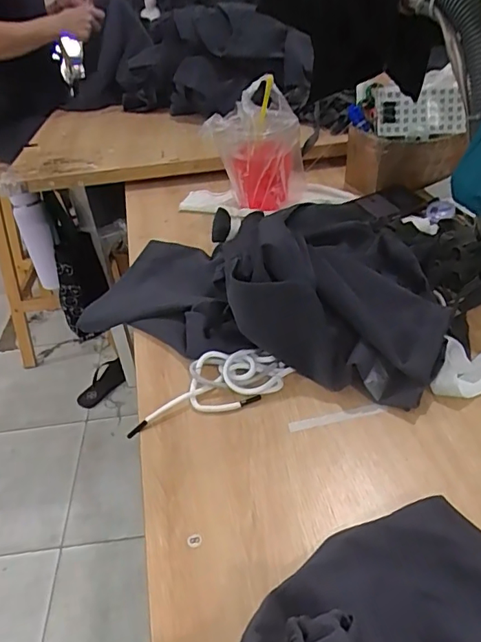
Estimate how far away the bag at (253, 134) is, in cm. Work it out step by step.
Edge pixels: (243, 91), (295, 202)
Physical size ≈ 19.8 cm
Size in pixels = √((295 − 243)² + (202 − 91)²) = 123 px
Focal length ≈ 510 px
Depth = focal length × physical size ÷ size in pixels = 510 × 19.8 ÷ 123 = 82.1 cm
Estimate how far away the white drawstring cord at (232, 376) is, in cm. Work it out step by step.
Edge pixels: (134, 427), (282, 388)
Physical size ≈ 15.9 cm
Size in pixels = √((282 − 134)² + (427 − 388)²) = 153 px
Depth = focal length × physical size ÷ size in pixels = 510 × 15.9 ÷ 153 = 53.0 cm
